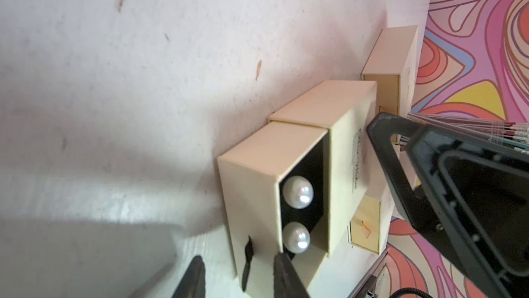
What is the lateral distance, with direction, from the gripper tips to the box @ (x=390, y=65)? 6.2 in right, more or less.
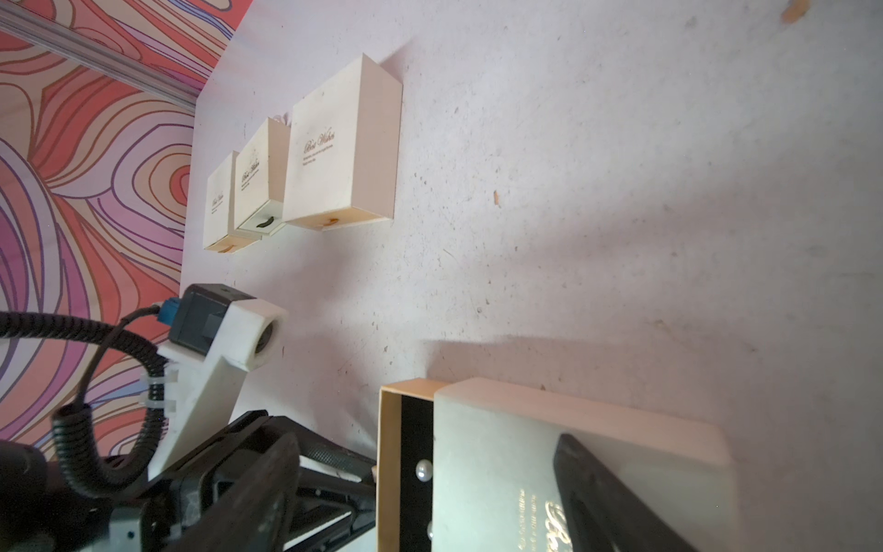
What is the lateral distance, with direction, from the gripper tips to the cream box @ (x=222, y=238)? 9.3 in left, more or less.
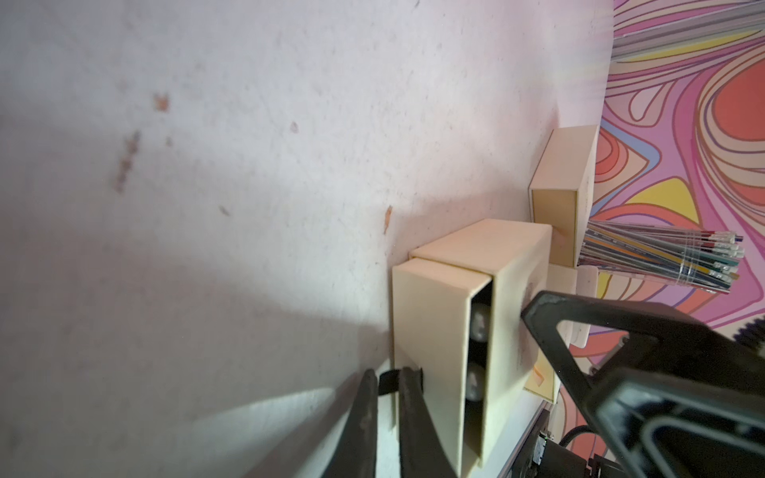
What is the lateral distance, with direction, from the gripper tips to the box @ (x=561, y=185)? 5.6 in right, more or less.
